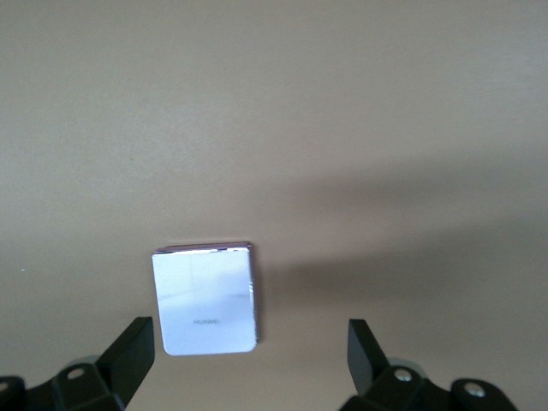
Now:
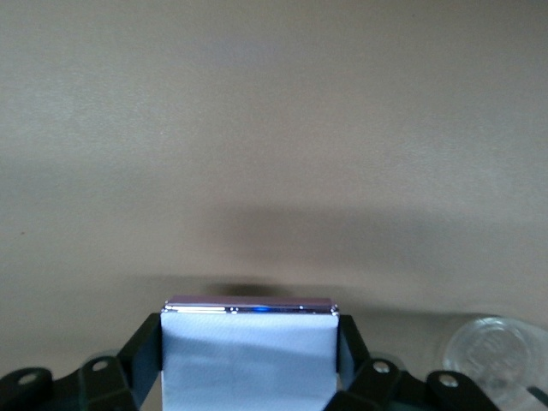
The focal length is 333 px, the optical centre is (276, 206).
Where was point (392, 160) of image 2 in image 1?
out of view
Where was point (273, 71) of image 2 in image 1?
out of view
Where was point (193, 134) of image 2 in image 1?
out of view
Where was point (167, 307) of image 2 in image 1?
moved
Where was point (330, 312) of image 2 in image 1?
moved
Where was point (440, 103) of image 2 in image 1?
out of view
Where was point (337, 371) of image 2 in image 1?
on the gripper
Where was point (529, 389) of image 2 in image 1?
out of view
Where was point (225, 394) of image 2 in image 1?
out of view
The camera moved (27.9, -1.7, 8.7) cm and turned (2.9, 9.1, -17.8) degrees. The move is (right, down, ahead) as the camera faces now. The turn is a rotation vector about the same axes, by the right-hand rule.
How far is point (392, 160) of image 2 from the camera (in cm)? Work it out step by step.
In image 1: out of view, so can't triangulate
Estimated depth ≈ 18.8 cm
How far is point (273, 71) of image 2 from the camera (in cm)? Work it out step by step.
In image 1: out of view, so can't triangulate
Estimated depth ≈ 17.9 cm
